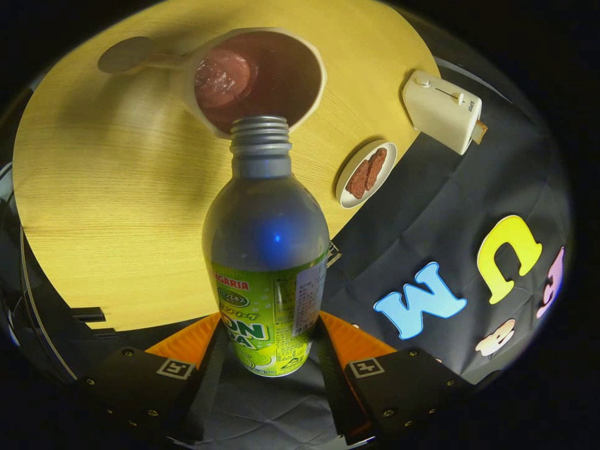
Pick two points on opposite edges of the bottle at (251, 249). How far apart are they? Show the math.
Physical span ≈ 5.7 cm
Opposite edges: (207, 261), (328, 230)
Span in the image = √((328 − 207)² + (261 − 230)²) = 125 px
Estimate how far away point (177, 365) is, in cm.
6.6
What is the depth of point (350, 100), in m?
0.241
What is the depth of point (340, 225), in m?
0.568
